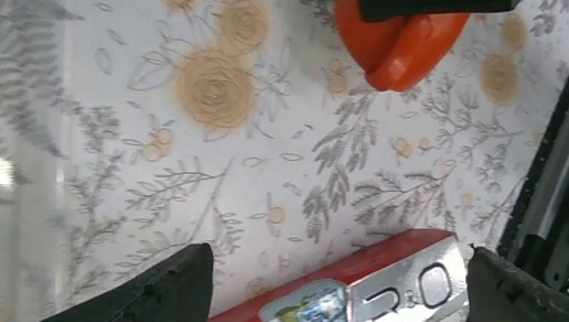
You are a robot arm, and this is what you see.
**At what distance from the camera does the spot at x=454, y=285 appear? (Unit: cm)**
32.1

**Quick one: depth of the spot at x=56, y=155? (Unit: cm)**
27.1

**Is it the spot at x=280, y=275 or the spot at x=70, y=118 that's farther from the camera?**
spot at x=280, y=275

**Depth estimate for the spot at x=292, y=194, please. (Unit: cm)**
32.3

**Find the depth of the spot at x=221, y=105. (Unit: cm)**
30.7

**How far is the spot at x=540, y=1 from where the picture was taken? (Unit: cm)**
42.6

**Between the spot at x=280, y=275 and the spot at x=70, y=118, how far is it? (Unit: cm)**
13.8

